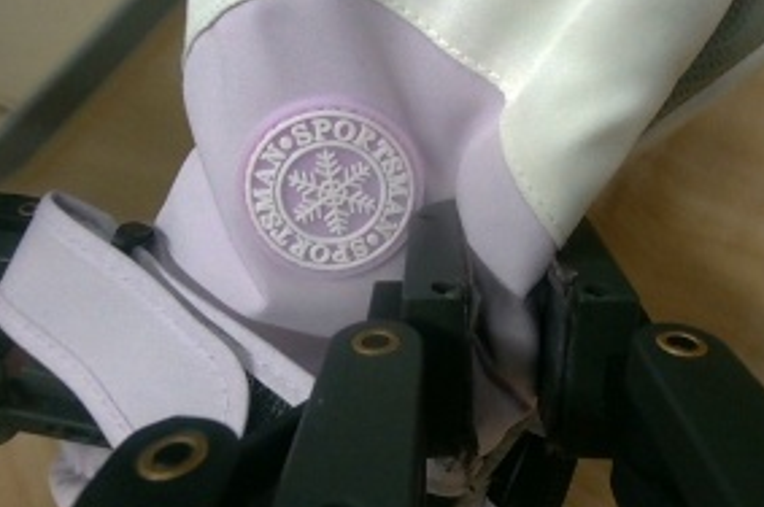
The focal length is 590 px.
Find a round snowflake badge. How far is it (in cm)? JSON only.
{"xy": [330, 192], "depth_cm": 9.4}
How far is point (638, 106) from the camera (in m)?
0.082
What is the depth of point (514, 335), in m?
0.091
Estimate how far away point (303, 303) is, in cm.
10.3
